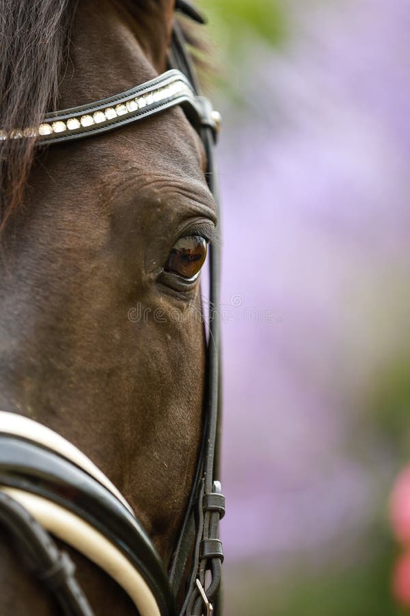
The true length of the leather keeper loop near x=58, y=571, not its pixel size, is 2 cm.
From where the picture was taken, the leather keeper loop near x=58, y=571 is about 70 cm away.
